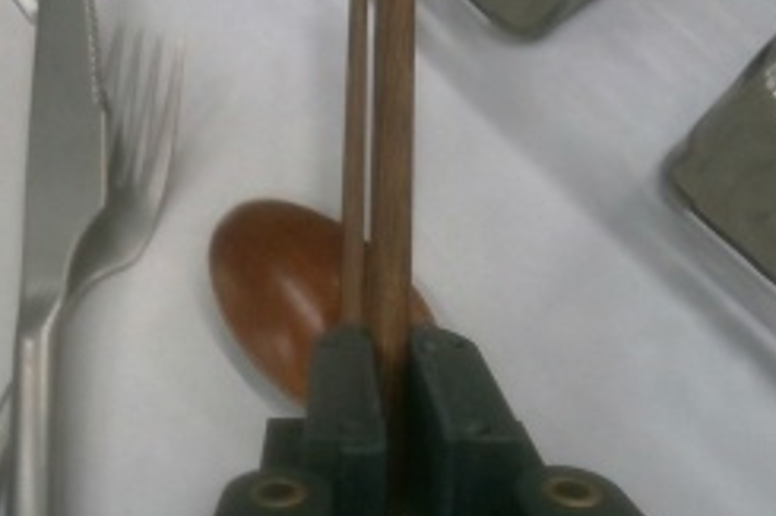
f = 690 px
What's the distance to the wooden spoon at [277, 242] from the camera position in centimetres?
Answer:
16.2 cm
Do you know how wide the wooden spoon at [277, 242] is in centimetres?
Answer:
2.8 cm
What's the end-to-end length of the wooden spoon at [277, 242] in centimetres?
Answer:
4.4 cm
